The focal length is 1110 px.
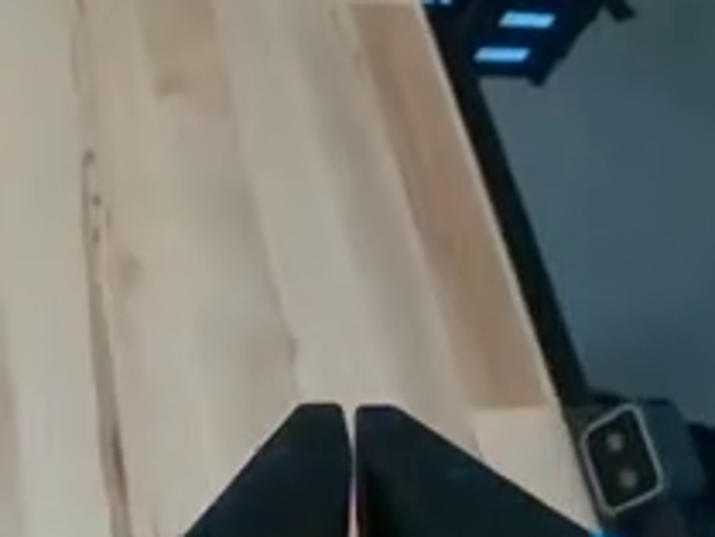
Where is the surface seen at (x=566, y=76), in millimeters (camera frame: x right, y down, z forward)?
(357, -334, 1973)

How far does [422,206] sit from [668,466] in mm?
189

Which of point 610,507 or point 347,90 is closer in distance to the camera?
point 610,507

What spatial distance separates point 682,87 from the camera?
6.806ft

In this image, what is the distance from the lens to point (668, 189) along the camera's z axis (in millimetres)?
1922

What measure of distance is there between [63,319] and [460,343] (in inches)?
8.01

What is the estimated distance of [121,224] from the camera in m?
0.54

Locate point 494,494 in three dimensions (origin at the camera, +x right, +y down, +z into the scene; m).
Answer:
(0.010, 0.017, 0.084)

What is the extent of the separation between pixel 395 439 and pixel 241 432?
423 mm

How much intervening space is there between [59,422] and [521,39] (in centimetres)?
57.3

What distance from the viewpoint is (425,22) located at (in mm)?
697

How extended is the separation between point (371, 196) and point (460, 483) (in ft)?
1.73

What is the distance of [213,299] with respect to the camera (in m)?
0.54

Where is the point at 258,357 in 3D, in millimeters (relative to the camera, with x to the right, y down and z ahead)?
(-49, 43, 533)

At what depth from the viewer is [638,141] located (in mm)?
1955

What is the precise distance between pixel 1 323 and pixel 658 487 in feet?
1.01

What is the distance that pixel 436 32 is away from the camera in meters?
0.70

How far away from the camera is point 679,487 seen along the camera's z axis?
52.1cm

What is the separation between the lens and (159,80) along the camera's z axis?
59.6 centimetres

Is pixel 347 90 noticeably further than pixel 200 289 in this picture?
Yes
